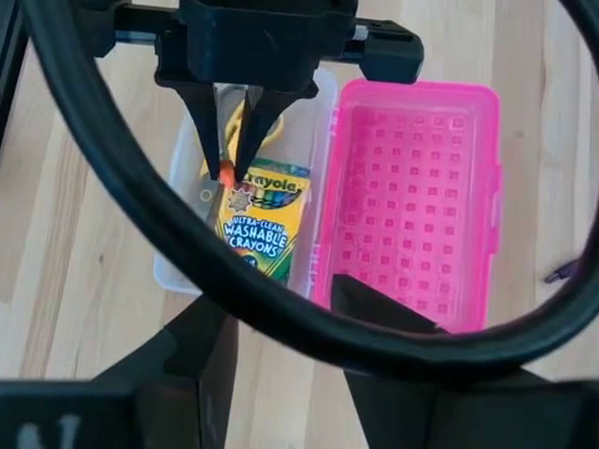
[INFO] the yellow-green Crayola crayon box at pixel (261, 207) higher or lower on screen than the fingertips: Higher.
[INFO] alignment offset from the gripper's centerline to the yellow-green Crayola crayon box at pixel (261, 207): Right by 0.4 cm and down by 5.3 cm.
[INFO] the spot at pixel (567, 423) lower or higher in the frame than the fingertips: Lower.
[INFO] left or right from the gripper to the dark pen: Right.
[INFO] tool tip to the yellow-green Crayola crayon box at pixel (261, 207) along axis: 23.4 cm.
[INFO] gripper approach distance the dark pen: 22.7 cm.
